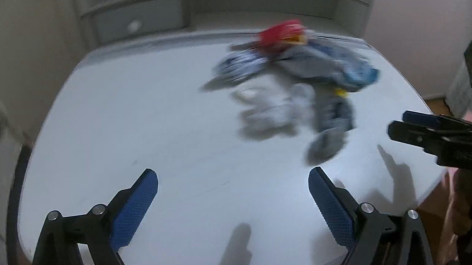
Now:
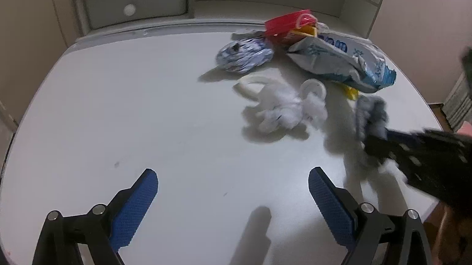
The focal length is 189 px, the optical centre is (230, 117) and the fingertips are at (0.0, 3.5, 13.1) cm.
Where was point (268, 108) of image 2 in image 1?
[259, 111]
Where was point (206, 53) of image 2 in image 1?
[206, 64]
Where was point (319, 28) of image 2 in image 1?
[309, 35]
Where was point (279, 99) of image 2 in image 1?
[269, 103]
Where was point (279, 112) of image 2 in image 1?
[268, 114]
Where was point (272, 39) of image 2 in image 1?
[266, 48]
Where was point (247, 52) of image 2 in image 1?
[243, 62]
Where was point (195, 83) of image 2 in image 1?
[195, 92]
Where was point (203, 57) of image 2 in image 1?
[203, 68]
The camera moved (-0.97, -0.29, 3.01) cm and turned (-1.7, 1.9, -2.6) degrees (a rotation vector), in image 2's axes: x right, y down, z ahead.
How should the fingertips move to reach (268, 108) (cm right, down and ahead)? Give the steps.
In image 1: (259, 111)
Lens distortion: small
With the camera's turn undone = (259, 111) rotated by (1.7, -1.9, 2.6) degrees = (253, 107)
Shift in x = 253 − 268 = -15 px
Pixels from centre = 253 − 230 = 23 px
Depth = (focal length × move right − pixels from centre × move ahead) / shift = (189 × (-0.97) − 23 × 3.01) / (-15) = (-183.33 − 69.23) / (-15) = -252.56 / (-15) = 16.8 cm
Right of the camera = (x − centre x) × depth / focal length = (268 − 230) × 16.8 / 189 = 3.4 cm
Down from the camera = (y − centre y) × depth / focal length = (108 − 117) × 16.8 / 189 = -0.8 cm
From the fingertips = (right, down, depth) − fingertips = (3.4, -0.8, 16.8) − (0.0, 3.5, 13.1) = (3.4, -4.3, 3.7) cm
Would the fingertips close on that exact spot? no
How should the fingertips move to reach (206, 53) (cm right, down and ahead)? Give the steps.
In image 1: (206, 64)
Lens distortion: small
With the camera's turn undone = (206, 64) rotated by (1.7, -1.9, 2.6) degrees = (202, 56)
Shift in x = 202 − 206 = -4 px, too small to triangulate
Depth by eye ≈ 25.3 cm
Right of the camera ≈ -3.4 cm
Down from the camera ≈ -9.0 cm
From the fingertips = (right, down, depth) − fingertips = (-3.4, -9.0, 25.3) − (0.0, 3.5, 13.1) = (-3.4, -12.5, 12.2) cm
Would the fingertips close on that exact spot? no
